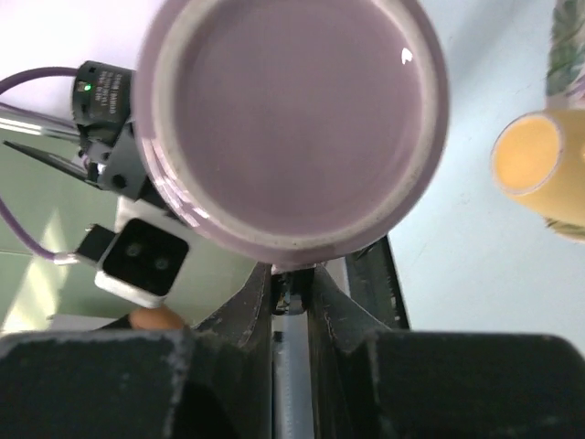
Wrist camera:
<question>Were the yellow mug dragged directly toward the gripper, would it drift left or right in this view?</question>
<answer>Left.</answer>
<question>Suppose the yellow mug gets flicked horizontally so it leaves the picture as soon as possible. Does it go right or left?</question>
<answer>Right.</answer>
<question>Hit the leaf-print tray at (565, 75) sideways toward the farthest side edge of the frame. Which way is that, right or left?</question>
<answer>Left.</answer>
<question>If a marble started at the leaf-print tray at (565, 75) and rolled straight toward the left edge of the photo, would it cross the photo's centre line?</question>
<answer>Yes.</answer>
